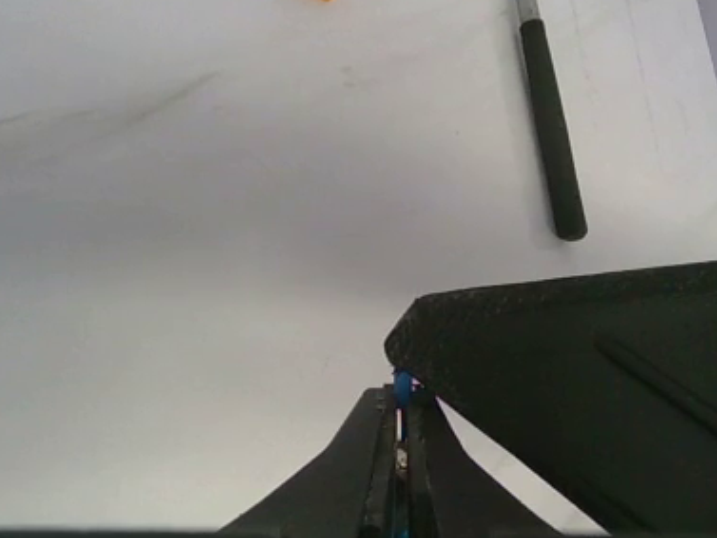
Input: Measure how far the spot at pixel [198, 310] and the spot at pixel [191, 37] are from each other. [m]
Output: roughly 0.106 m
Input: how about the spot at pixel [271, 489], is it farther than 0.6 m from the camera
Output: No
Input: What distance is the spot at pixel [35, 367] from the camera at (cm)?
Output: Its depth is about 21.7 cm.
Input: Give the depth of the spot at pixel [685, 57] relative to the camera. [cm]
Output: It's about 65.0 cm away.
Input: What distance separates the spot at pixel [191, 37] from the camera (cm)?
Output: 28.8 cm from the camera.
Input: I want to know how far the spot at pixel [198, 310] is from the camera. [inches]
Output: Roughly 10.1 in.
